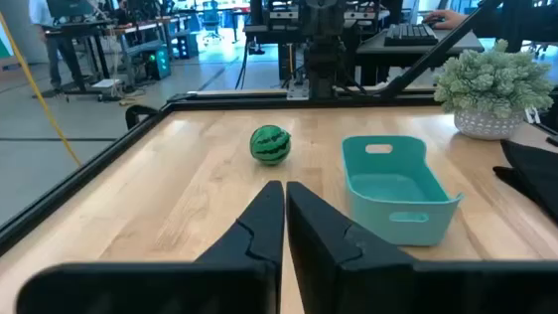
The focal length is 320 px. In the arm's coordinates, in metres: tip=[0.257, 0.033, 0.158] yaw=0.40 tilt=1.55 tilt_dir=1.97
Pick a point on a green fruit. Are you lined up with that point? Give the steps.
Green fruit: pixel (270, 144)
Going straight down, the gripper lands: below the image
Offset right in the image ≈ 0.002 m
Offset up in the image ≈ 0.333 m
Image right, in the arm's axes = (cos(yaw), sin(yaw)) = (cos(0.40), sin(0.40)) = (0.921, 0.389)
Image up, in the arm's axes = (-sin(yaw), cos(yaw)) = (-0.389, 0.921)
Move = offset right × image right + offset up × image up = 0.002 × (0.921, 0.389) + 0.333 × (-0.389, 0.921) = (-0.128, 0.307) m
Target = tip + move = (0.257, 0.033) + (-0.128, 0.307) = (0.129, 0.340) m
Length of the move = √((-0.128)² + 0.307²) = 0.333 m
Lined up (within 0.02 m)? 0.333 ≥ 0.02, so no
